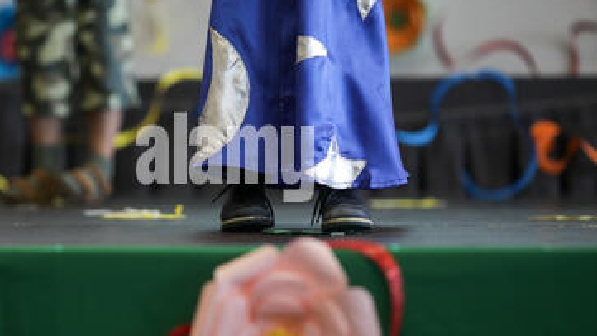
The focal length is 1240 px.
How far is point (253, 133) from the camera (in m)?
1.79
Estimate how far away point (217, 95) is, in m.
1.81
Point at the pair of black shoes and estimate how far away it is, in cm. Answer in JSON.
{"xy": [262, 214], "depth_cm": 184.3}
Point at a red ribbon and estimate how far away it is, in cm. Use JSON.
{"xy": [399, 315], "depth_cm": 145.9}
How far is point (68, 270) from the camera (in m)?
1.50
